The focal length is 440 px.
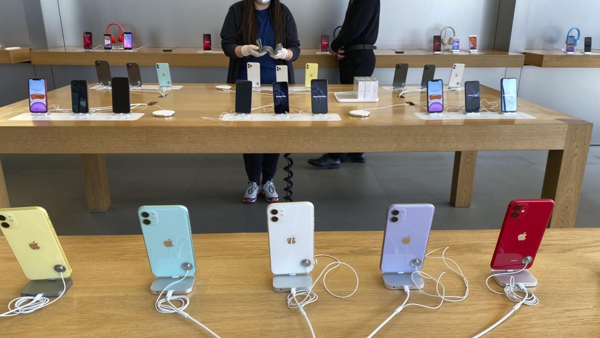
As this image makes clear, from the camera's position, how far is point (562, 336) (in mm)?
769

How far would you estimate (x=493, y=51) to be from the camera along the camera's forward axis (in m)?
4.11

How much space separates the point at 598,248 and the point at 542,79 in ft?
11.3

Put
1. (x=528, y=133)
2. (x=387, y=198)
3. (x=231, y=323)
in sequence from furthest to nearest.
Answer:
(x=387, y=198)
(x=528, y=133)
(x=231, y=323)

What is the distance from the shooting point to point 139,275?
3.09 feet

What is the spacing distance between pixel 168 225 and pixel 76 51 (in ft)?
11.6

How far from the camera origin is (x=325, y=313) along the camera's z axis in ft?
2.71

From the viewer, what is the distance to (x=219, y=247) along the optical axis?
41.8 inches

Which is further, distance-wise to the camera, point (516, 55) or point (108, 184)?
point (516, 55)

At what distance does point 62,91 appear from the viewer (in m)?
2.47

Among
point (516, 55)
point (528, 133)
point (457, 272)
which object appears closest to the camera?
point (457, 272)

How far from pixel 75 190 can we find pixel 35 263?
2.24m

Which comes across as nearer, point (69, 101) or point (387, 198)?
point (69, 101)

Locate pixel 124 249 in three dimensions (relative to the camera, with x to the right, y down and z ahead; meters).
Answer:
(-0.42, 0.19, 1.05)

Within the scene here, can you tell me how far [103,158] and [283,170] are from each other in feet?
4.20

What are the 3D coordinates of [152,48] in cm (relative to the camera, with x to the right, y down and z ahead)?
(-141, -115, 421)

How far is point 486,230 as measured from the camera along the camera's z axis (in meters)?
1.15

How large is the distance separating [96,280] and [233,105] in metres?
1.30

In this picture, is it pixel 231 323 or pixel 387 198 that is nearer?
pixel 231 323

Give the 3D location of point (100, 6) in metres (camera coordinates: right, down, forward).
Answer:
(-1.89, -1.54, 4.16)

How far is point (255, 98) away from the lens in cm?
226

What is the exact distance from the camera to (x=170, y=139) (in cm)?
171

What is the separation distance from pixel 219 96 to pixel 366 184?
4.10 ft
